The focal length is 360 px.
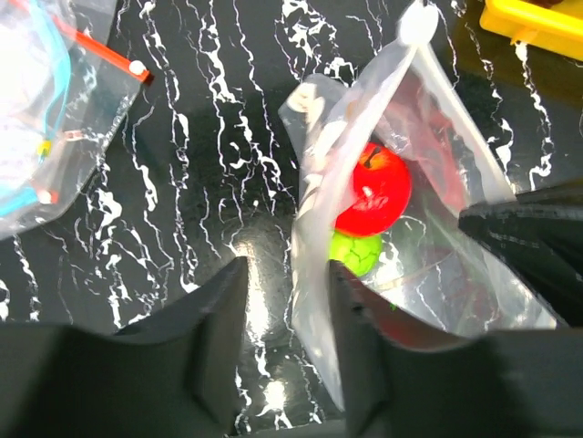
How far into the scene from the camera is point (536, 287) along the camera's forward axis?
0.479 ft

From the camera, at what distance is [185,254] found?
1.333 ft

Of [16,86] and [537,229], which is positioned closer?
[537,229]

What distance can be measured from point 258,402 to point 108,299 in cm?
21.2

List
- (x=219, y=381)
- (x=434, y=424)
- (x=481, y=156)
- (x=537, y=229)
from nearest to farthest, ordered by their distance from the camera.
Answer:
(x=434, y=424)
(x=219, y=381)
(x=537, y=229)
(x=481, y=156)

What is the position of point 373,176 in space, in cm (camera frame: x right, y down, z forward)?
(6.5, -3.7, 28.5)

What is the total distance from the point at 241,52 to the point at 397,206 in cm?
24.7

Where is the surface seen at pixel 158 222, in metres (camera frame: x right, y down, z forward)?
(-0.154, 0.000, 0.408)

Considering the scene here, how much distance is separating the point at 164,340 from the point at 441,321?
14.86 inches

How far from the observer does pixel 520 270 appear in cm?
15.2

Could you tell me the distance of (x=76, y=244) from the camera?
41.8 cm

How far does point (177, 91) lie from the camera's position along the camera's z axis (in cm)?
40.1

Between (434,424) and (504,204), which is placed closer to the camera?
(434,424)

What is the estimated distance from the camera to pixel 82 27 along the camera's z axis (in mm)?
405

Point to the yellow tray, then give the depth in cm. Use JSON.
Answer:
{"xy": [533, 23], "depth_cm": 30.9}

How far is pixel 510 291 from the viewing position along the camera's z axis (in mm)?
370

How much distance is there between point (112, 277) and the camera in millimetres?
416

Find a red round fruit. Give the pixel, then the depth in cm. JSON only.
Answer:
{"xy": [372, 189], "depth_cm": 28.5}

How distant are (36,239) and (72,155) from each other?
0.113 m
